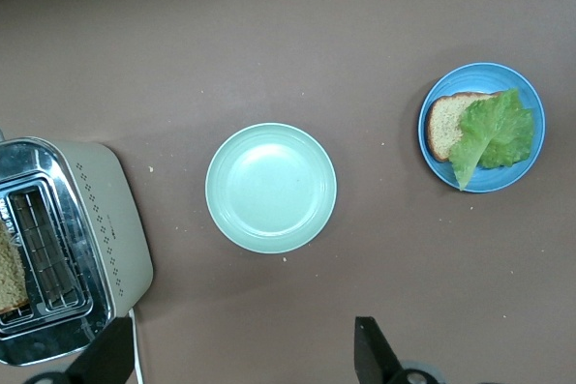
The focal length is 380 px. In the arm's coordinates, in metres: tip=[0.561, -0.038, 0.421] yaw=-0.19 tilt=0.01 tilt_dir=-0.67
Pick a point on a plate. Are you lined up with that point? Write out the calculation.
Plate: at (271, 184)
Spot straight below the gripper: (261, 198)
Error right in the picture: about 0.016 m
Error up in the picture: about 0.022 m
Picture right, in the arm's axes = (cos(yaw), sin(yaw)) = (cos(-0.19), sin(-0.19)) = (0.982, -0.189)
Picture up, in the arm's axes = (-sin(yaw), cos(yaw)) = (0.189, 0.982)
Move = error right * picture right + error up * picture up = 0.016 * (0.982, -0.189) + 0.022 * (0.189, 0.982) = (0.020, 0.019) m
Goal = tip + move = (0.561, -0.038) + (0.020, 0.019) = (0.581, -0.019) m
Length of the move = sqrt(0.020^2 + 0.019^2) = 0.028 m
Lined up (within 0.02 m)? 0.028 >= 0.02, so no
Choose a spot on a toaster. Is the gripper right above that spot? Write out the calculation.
Toaster: at (60, 195)
Spot straight below the gripper: (261, 198)
Error right in the picture: about -0.216 m
Error up in the picture: about 0.031 m
Picture right, in the arm's axes = (cos(yaw), sin(yaw)) = (cos(-0.19), sin(-0.19)) = (0.982, -0.189)
Picture up, in the arm's axes = (-sin(yaw), cos(yaw)) = (0.189, 0.982)
Move = error right * picture right + error up * picture up = -0.216 * (0.982, -0.189) + 0.031 * (0.189, 0.982) = (-0.206, 0.071) m
Goal = tip + move = (0.561, -0.038) + (-0.206, 0.071) = (0.355, 0.033) m
Length of the move = sqrt((-0.206)^2 + 0.071^2) = 0.218 m
Lined up (within 0.02 m)? 0.218 >= 0.02, so no
